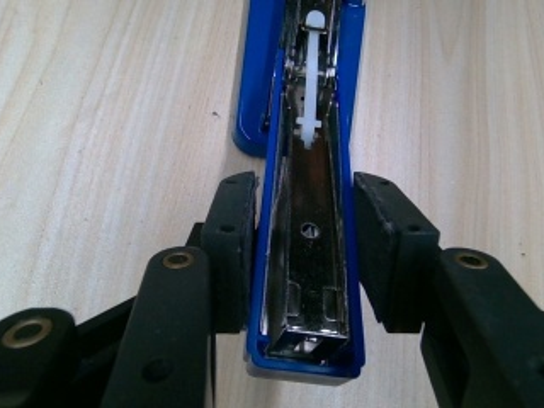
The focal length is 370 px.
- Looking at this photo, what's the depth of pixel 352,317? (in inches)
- 3.1 in
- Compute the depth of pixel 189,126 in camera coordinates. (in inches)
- 6.2 in
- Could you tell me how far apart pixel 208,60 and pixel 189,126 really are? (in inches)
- 1.4 in
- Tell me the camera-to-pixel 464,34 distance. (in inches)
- 7.8 in
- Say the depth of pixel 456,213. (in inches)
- 6.4 in
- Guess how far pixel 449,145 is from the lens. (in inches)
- 6.8 in
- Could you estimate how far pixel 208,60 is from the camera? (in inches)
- 6.7 in
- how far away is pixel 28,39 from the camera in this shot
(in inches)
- 6.3 in
